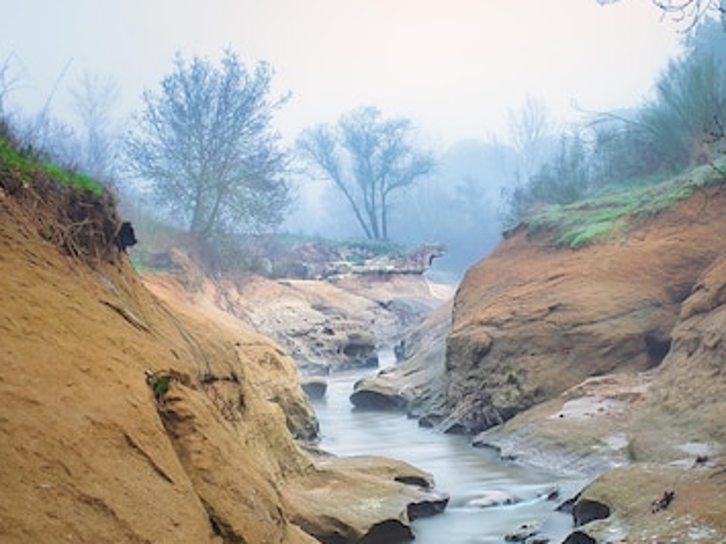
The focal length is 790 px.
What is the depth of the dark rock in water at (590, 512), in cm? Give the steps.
Endpoints: (571, 512), (610, 512)
True size: about 38.2 cm
Size in pixels = 610 - 571 = 39 px
Distance from the camera = focal length * true size / size in pixels = 790 * 38.2 / 39 = 773.8 cm
